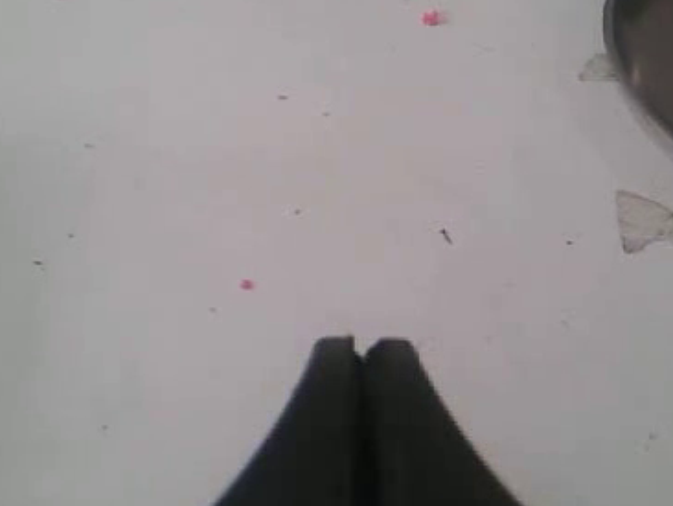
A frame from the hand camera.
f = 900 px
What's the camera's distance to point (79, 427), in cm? 26.7
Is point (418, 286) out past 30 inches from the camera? No
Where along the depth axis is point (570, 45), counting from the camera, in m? 0.399
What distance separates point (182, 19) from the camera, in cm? 41.3
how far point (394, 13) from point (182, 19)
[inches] 3.9
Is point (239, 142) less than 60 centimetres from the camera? Yes
